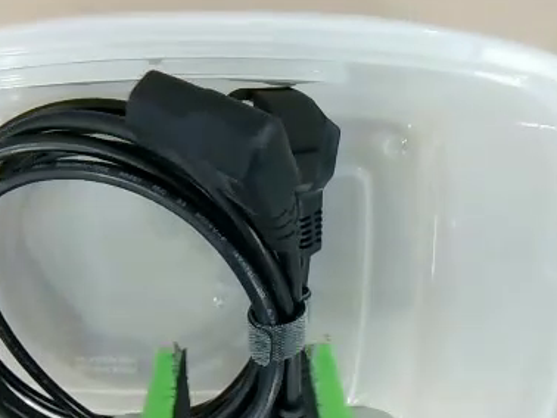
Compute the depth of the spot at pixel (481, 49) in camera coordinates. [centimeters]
11.1 cm

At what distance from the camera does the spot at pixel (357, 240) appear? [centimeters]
23.2 cm

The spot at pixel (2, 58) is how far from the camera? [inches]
7.9 in

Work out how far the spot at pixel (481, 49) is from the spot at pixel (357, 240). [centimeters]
13.1 cm

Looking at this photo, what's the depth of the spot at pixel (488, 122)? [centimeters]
22.6 cm

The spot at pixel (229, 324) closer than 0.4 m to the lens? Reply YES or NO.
YES

